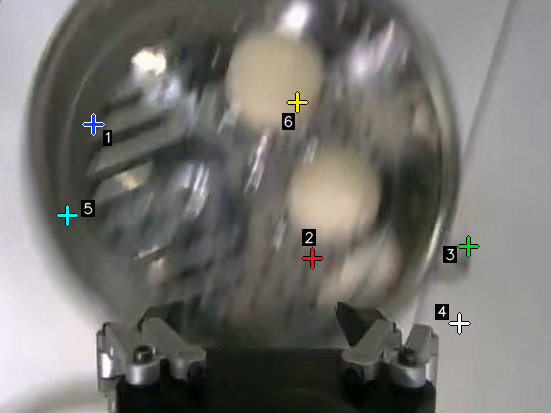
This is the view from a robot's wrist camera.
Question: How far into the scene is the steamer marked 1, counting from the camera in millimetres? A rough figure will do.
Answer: 297mm

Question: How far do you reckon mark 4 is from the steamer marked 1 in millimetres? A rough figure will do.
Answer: 517mm

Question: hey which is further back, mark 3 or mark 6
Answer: Mark 3

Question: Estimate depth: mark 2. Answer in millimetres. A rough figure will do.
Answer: 340mm

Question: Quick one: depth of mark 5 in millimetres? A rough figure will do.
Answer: 258mm

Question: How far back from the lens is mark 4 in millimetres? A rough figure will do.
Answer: 557mm

